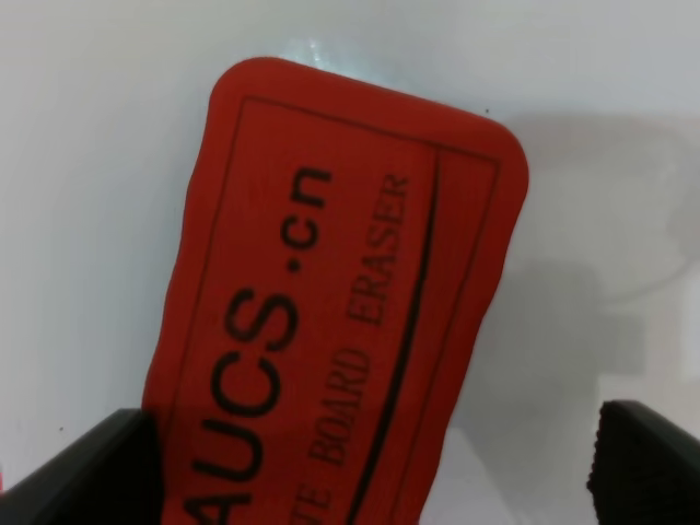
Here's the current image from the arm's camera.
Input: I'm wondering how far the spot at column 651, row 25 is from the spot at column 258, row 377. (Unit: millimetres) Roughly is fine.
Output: ~95 millimeters
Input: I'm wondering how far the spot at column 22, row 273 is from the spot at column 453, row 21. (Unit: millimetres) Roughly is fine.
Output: ~103 millimeters
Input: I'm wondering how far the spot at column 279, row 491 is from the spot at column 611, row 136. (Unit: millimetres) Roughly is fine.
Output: ~91 millimeters
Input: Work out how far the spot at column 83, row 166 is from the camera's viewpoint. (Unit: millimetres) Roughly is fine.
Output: ~138 millimeters
